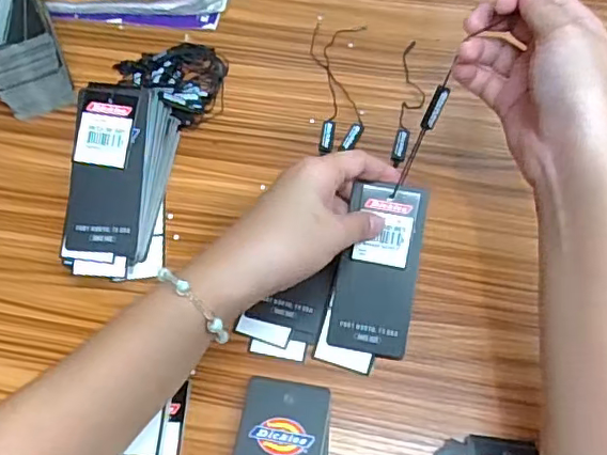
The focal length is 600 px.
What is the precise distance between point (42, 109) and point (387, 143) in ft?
0.91

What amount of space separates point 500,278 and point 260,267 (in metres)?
0.17

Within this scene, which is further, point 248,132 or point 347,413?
point 248,132

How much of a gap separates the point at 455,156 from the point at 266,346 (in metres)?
0.20

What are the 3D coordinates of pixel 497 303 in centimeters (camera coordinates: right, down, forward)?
(12.5, 4.9, 38.7)

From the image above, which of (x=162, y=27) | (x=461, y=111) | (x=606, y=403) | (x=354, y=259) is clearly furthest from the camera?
(x=162, y=27)

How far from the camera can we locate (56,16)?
0.54 metres

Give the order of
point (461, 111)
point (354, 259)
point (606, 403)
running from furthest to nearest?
point (461, 111)
point (354, 259)
point (606, 403)

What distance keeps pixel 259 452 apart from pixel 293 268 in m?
0.11

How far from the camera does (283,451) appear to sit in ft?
1.11

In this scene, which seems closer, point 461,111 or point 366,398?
point 366,398

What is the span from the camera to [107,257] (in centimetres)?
39.1

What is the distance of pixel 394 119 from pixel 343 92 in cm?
4.8

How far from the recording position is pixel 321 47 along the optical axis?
1.672 feet

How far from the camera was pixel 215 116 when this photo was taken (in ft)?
1.57

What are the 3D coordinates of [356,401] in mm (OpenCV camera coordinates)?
(32, 106, 366)

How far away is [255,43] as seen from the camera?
0.52 metres

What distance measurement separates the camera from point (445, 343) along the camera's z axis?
380mm

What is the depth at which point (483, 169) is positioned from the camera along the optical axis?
441 mm

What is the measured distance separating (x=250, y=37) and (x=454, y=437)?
0.36m

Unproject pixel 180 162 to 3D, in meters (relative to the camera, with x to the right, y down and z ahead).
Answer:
(-0.093, -0.049, 0.454)

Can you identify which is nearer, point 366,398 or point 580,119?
point 580,119

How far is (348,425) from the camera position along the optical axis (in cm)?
35.9
